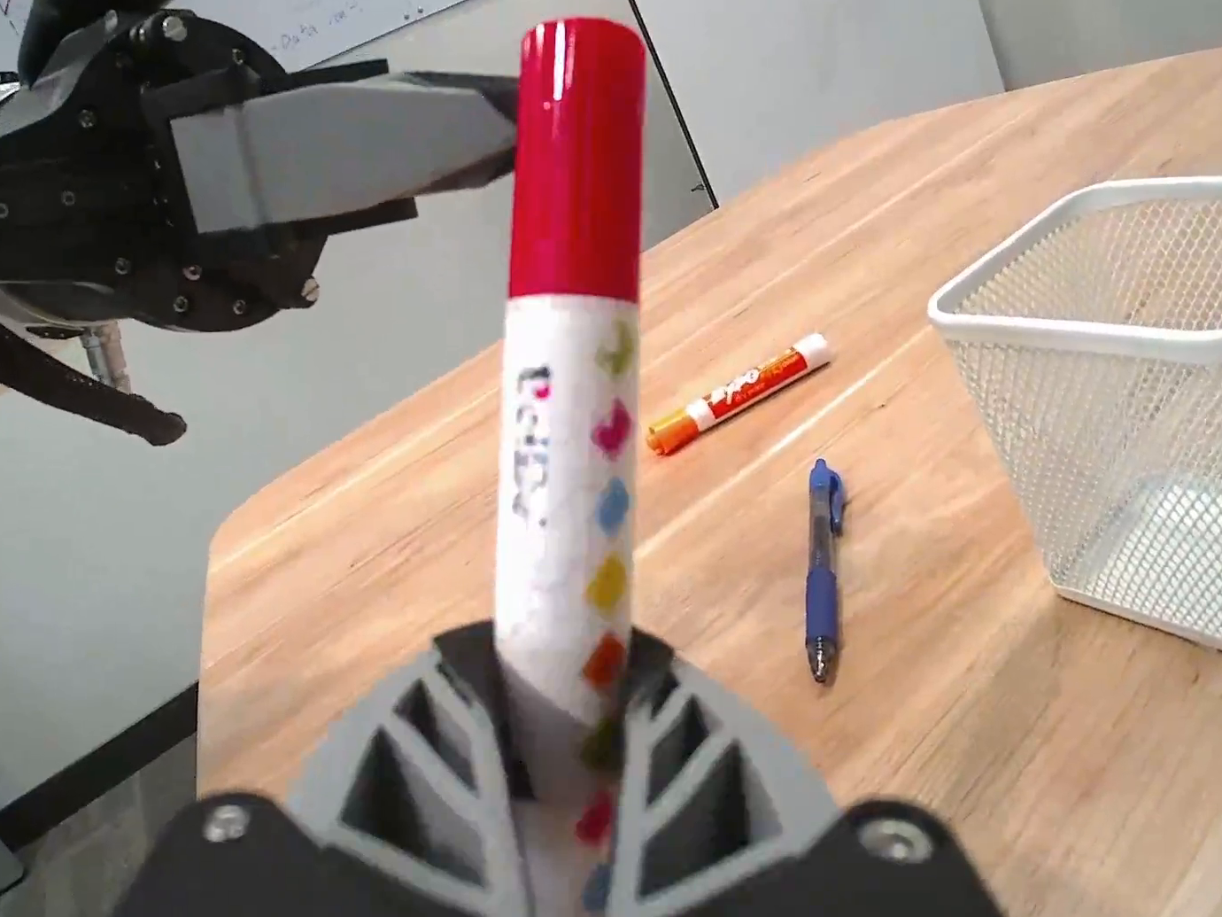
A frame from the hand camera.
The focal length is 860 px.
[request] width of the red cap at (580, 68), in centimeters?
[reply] Approx. 1.6 cm.
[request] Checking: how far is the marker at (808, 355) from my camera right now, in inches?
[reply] Approx. 19.5 in.
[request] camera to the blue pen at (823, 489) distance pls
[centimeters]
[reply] Approx. 37.4 cm.
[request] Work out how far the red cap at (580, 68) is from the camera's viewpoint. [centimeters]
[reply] Approx. 10.3 cm.
